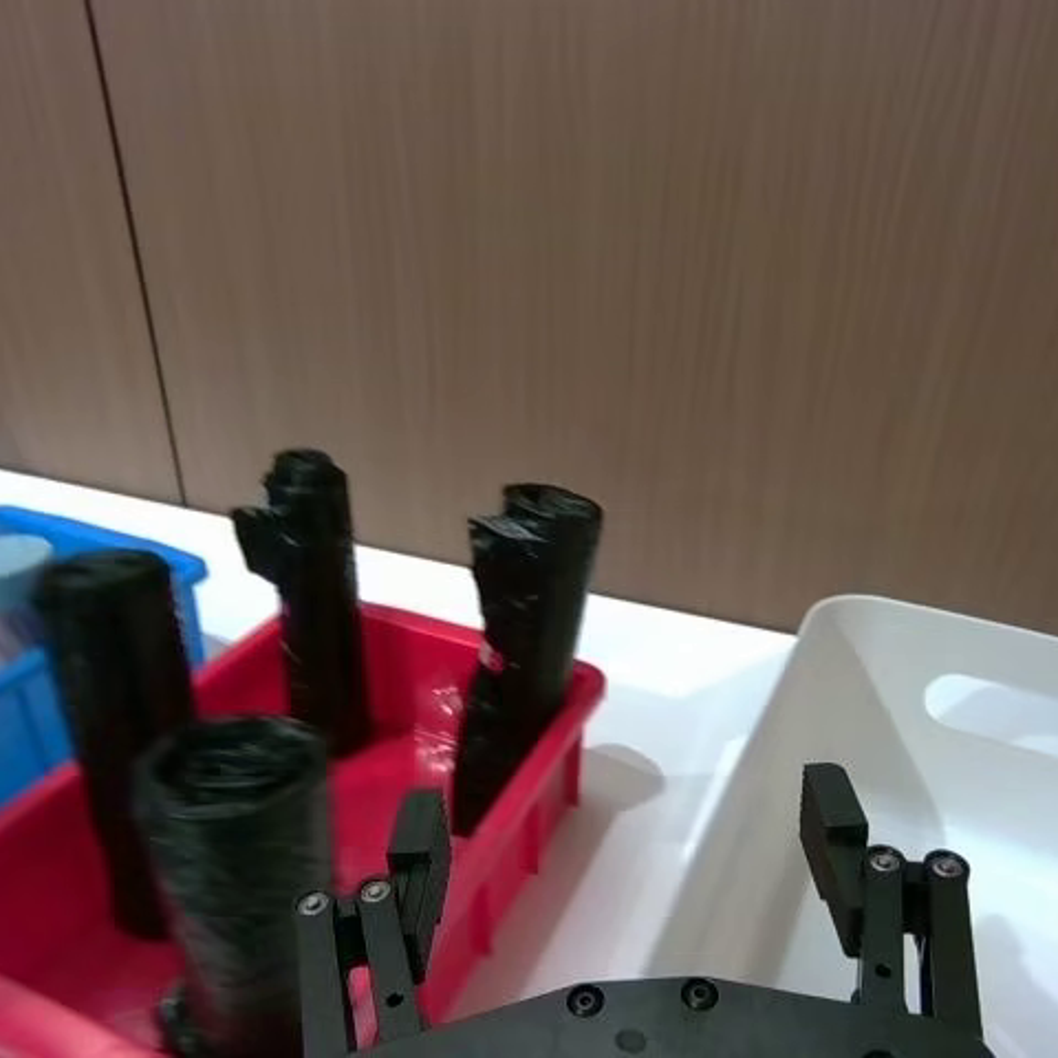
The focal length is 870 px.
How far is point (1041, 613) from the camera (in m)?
0.536
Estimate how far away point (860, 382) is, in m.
0.512
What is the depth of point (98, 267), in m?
0.642
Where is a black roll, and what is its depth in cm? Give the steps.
Position in the image: (228, 792)
Edges: (163, 891), (328, 884)
Apparent size = √((328 − 163)² + (891 − 884)²) = 165 px
Physical size ≈ 4.0 cm
Distance from the camera = focal length × physical size ÷ apparent size = 870 × 4.0 ÷ 165 = 21.1 cm
